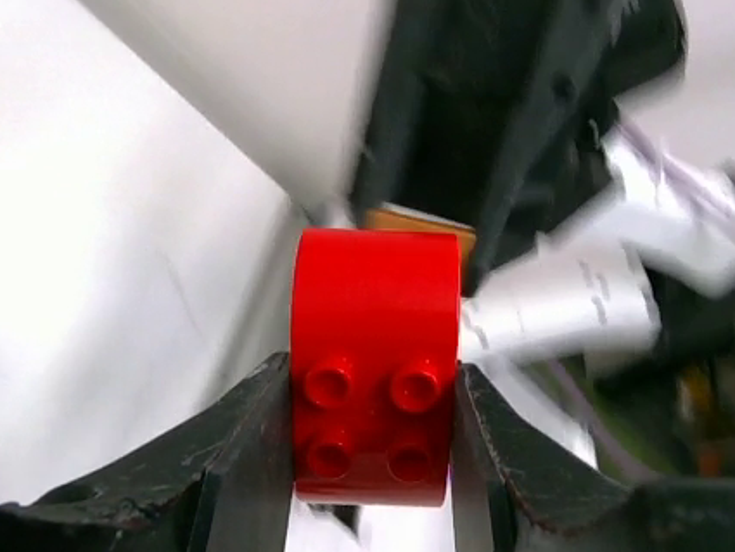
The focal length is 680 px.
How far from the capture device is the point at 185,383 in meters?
0.562

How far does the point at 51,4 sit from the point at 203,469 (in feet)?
2.336

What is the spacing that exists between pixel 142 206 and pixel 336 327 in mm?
541

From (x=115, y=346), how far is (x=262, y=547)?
461mm

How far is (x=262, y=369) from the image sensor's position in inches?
5.23

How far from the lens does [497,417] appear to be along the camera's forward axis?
103 millimetres

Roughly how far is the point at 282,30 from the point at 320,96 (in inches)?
3.19

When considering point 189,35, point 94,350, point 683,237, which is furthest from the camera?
point 189,35

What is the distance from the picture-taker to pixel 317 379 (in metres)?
0.128

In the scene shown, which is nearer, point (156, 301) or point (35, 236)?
point (35, 236)

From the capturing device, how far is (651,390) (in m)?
3.786

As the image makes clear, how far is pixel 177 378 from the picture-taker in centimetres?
56.0

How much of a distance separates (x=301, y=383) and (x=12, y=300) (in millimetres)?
430

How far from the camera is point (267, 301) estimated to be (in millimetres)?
695

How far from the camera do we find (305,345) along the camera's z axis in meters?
0.129

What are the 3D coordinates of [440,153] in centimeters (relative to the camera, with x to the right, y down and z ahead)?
(2.8, -4.7, 26.1)

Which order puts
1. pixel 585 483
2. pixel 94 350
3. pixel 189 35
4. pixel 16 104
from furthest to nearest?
1. pixel 189 35
2. pixel 16 104
3. pixel 94 350
4. pixel 585 483

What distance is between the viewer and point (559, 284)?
0.547 metres

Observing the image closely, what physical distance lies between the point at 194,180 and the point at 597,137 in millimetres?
445

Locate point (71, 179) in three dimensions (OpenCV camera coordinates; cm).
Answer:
(-24.8, -8.1, 58.2)

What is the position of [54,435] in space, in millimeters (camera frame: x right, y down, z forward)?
(-210, 107, 461)

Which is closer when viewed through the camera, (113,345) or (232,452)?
(232,452)
